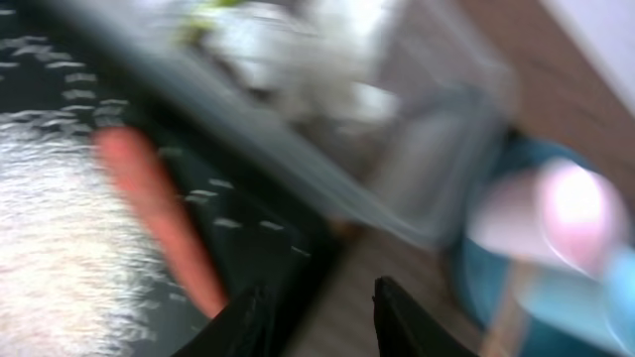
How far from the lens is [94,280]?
18.1 centimetres

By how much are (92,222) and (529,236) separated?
289mm

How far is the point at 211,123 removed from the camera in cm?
21.7

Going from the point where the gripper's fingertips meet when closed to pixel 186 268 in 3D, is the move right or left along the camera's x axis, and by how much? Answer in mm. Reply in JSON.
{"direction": "left", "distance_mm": 78}

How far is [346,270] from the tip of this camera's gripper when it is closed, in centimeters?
15.7

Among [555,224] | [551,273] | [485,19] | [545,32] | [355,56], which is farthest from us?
[545,32]

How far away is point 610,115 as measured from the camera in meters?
0.43

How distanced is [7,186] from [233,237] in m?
0.12

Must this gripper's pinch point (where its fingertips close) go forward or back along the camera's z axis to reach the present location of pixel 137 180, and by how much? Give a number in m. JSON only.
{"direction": "forward", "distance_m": 0.083}

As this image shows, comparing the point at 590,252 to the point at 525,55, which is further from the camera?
the point at 525,55

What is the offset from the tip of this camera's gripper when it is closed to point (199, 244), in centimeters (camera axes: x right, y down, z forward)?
(-7.3, 0.7, 10.4)

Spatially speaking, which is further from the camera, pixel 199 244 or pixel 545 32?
pixel 545 32

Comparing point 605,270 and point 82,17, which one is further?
point 605,270

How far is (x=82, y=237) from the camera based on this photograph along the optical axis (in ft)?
0.59

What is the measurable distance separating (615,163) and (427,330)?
0.51m

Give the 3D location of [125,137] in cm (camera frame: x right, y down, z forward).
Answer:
(-11.4, -2.5, 18.8)

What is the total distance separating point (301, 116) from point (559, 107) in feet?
1.12

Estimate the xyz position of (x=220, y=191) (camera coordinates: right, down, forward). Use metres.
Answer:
(-0.066, 0.009, 0.216)

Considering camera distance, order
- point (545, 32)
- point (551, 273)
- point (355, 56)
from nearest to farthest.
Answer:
point (355, 56)
point (551, 273)
point (545, 32)

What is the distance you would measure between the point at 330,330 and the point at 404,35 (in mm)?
214

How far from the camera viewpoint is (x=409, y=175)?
0.730 ft

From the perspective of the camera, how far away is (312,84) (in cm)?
21.6

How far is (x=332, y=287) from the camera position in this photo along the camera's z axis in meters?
0.24

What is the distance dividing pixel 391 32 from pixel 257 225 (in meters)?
0.16

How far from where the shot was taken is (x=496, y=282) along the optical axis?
0.994 ft

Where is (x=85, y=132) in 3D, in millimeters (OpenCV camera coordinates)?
(-138, -28, 188)

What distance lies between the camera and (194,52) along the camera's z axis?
8.29 inches
